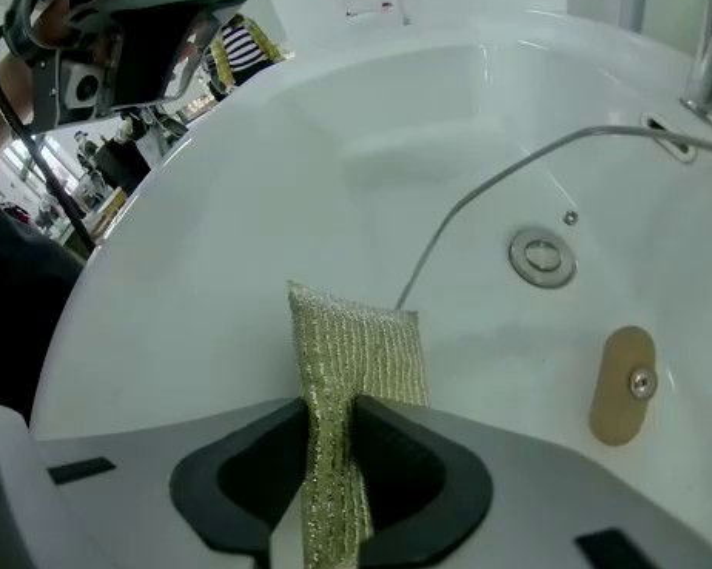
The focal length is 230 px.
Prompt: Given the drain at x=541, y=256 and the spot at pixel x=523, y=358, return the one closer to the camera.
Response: The spot at pixel x=523, y=358

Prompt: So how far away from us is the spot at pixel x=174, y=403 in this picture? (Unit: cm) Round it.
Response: Around 12 cm

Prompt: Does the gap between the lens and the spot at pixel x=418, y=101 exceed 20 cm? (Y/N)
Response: Y

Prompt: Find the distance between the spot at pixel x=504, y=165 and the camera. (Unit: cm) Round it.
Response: Around 25 cm

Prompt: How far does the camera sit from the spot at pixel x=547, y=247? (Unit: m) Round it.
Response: Around 0.19 m

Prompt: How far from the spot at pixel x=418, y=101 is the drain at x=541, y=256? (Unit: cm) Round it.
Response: Around 28 cm

